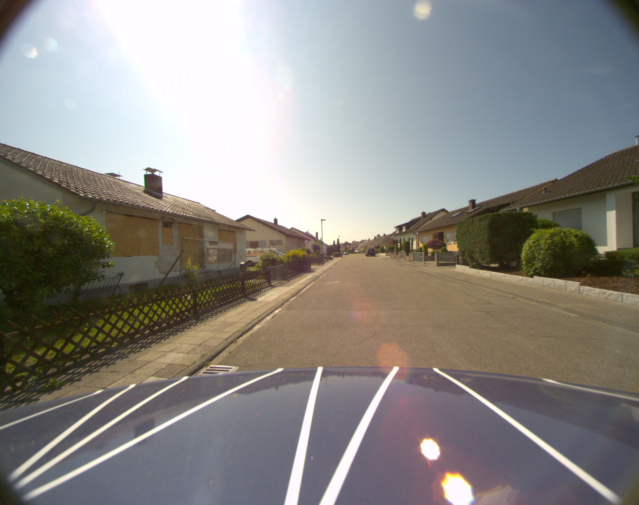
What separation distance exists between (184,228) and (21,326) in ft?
24.6

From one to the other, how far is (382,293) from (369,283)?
107 inches

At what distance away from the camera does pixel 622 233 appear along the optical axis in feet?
31.6

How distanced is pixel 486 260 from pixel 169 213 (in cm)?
1507

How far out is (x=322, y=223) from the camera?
1003 inches

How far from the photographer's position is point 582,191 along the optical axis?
10852 millimetres

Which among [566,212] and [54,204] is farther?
[566,212]

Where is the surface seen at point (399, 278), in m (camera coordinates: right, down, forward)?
(4.47, 1.30, 12.76)

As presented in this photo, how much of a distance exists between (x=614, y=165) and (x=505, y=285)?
37.5ft

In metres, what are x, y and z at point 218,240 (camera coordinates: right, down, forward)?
(-6.65, -0.95, 14.58)

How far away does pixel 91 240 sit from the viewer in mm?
5481

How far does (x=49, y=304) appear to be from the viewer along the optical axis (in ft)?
15.0

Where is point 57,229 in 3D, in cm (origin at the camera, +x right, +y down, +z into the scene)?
(-575, -55, 489)

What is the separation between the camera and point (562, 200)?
11.3 meters

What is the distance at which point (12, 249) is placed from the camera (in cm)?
421

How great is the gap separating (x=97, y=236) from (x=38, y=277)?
1.50 m

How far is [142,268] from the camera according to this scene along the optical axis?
932 cm

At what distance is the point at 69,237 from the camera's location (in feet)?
16.2

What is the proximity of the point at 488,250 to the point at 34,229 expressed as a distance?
14979 millimetres

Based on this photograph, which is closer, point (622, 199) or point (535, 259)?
point (535, 259)

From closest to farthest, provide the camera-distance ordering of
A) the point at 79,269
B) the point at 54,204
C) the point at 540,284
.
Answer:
the point at 79,269, the point at 54,204, the point at 540,284

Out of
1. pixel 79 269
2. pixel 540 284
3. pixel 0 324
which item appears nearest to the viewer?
pixel 79 269

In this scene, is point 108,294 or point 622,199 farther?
point 622,199
